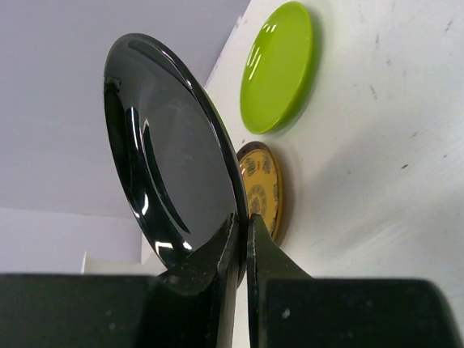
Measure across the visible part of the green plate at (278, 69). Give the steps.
Real size ≈ 14.4 cm
Edges: (261, 133), (297, 2)
Size in the image = √((297 - 261)² + (133 - 2)²) = 136 px
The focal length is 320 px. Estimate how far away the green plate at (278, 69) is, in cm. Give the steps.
Distance = focal length · real size / size in the image = 320 · 14.4 / 136 = 33.9 cm
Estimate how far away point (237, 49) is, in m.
0.519
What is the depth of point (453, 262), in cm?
17.6
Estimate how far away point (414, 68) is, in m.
0.217
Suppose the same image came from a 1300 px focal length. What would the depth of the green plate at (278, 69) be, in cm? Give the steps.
Distance = focal length · real size / size in the image = 1300 · 14.4 / 136 = 137.6 cm
